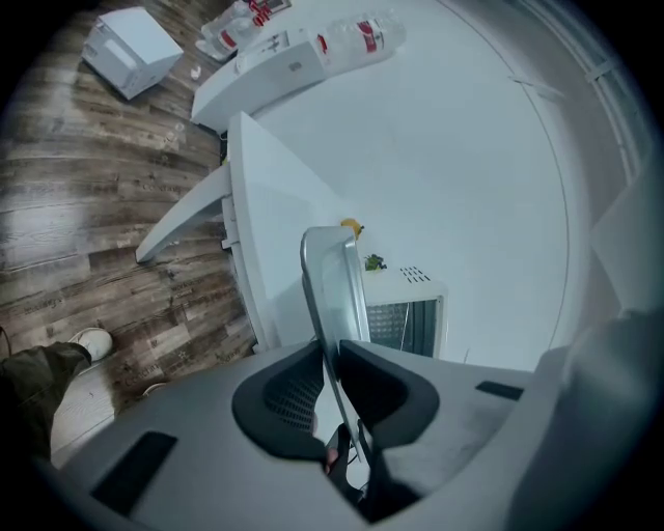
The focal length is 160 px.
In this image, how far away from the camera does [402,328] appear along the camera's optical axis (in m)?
0.57

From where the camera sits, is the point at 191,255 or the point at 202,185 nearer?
the point at 202,185

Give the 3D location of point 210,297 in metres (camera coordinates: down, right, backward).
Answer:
(0.175, -0.668, -0.738)

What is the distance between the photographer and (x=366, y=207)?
66.8cm

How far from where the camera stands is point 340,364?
0.10 meters

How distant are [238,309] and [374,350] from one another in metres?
1.06

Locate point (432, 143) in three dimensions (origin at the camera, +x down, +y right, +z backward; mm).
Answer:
(-554, 461, -527)

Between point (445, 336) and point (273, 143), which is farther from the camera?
point (445, 336)

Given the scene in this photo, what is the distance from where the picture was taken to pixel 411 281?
35.5 cm

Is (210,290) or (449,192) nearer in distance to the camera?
(449,192)

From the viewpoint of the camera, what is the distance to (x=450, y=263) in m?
0.61

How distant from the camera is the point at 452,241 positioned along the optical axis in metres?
0.59

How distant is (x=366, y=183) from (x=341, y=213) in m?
0.19

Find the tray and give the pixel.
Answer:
(335, 286)

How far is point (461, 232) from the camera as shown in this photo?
57.1cm

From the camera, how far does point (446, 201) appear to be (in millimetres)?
566

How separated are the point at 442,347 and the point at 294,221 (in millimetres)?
425

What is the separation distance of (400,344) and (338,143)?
956mm
